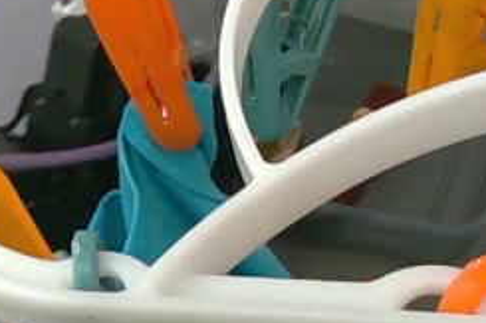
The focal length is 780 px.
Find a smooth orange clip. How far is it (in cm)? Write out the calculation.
Pixel: (127, 0)
Endpoints: (99, 37), (171, 10)
Apparent size = √((171 − 99)² + (37 − 10)²) = 77 px
Physical size ≈ 2.1 cm
Distance = focal length × physical size / apparent size = 780 × 2.1 / 77 = 21.3 cm
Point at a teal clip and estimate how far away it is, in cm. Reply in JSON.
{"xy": [292, 34], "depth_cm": 21.0}
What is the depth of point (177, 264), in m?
0.12
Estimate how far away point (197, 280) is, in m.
0.12
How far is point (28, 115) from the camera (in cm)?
42.3
